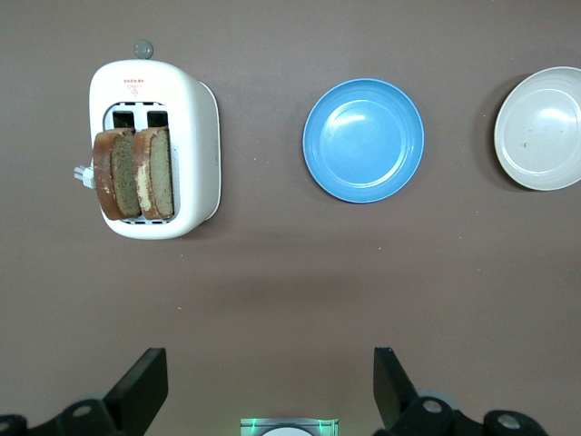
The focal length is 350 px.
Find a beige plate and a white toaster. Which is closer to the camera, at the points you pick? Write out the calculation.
Beige plate: at (544, 127), depth ≈ 58.8 cm
White toaster: at (195, 136), depth ≈ 43.8 cm
Compare the depths: 43.8 < 58.8
Closer: white toaster
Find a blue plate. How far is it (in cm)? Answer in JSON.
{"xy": [363, 138], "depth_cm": 58.3}
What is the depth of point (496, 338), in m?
0.673
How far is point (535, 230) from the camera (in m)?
0.631
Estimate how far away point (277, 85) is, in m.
0.570
